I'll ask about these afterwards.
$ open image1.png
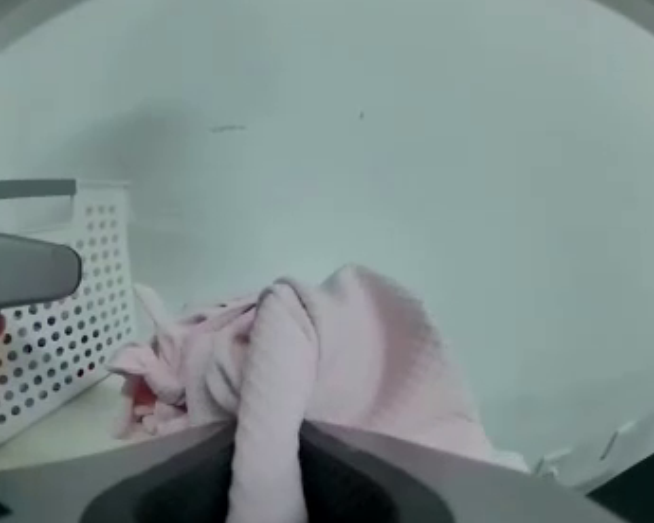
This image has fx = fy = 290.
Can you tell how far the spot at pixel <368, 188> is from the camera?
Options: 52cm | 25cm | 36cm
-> 36cm
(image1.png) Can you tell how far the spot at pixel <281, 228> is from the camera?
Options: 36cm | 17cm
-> 36cm
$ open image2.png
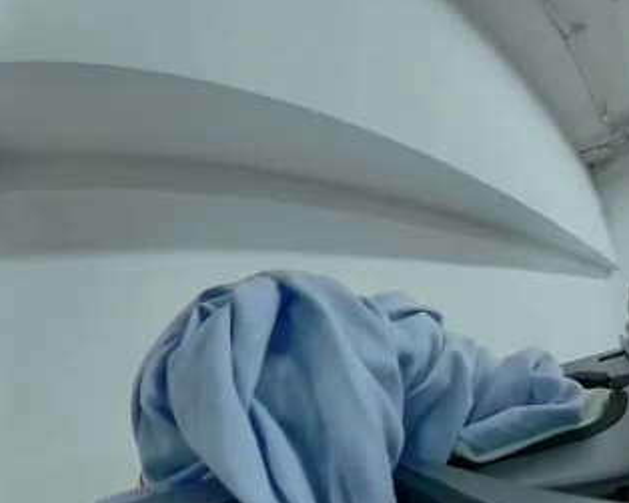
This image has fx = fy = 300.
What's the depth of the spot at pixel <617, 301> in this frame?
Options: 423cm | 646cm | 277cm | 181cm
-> 277cm
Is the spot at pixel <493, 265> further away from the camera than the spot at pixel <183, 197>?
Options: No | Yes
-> Yes
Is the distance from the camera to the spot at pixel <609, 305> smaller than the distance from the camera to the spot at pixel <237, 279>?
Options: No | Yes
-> No
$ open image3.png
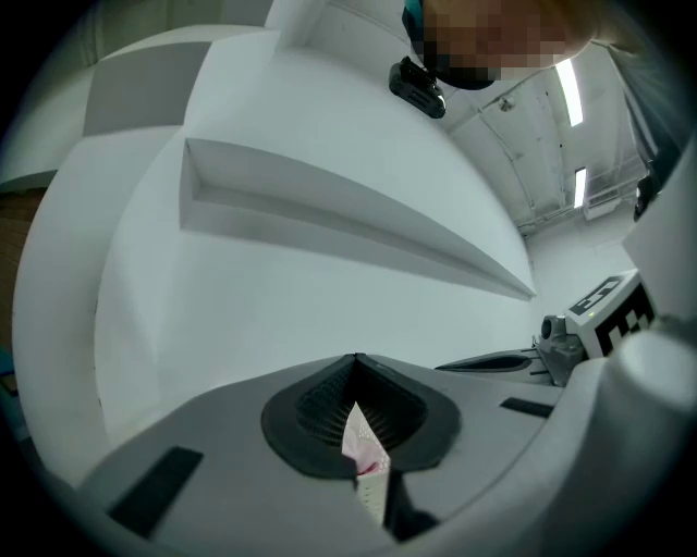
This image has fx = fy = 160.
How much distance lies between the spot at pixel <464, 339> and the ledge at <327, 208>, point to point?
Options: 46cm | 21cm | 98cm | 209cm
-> 98cm
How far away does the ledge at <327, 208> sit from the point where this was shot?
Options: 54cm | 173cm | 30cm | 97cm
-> 54cm
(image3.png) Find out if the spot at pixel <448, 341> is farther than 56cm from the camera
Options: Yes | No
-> Yes
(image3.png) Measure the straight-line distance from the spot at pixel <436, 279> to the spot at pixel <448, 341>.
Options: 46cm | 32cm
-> 32cm
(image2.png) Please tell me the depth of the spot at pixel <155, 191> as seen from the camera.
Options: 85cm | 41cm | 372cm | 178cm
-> 41cm
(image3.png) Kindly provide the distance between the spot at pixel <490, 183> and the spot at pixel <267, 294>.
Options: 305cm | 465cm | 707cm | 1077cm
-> 305cm
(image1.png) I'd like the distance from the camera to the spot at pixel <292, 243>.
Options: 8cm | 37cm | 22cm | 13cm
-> 37cm
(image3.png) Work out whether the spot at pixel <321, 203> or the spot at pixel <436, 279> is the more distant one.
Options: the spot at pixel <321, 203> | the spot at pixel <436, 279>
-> the spot at pixel <436, 279>
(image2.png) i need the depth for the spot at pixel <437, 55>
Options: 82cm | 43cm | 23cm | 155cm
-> 82cm
